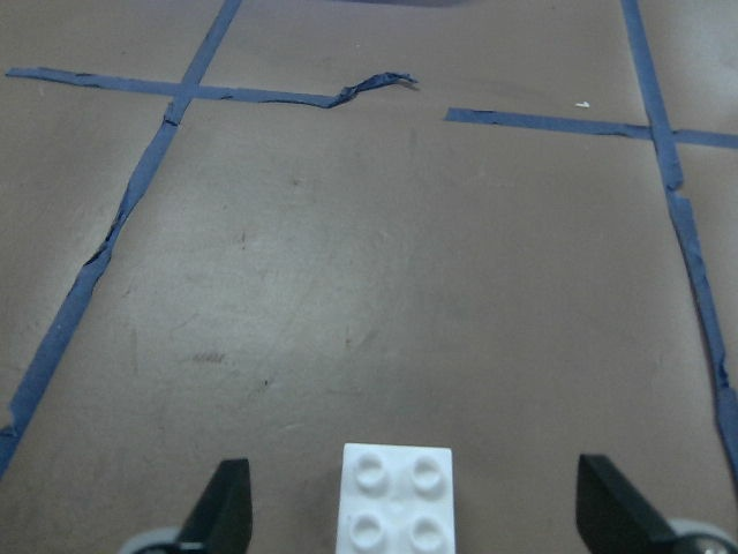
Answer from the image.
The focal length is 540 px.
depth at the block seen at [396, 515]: 14 cm
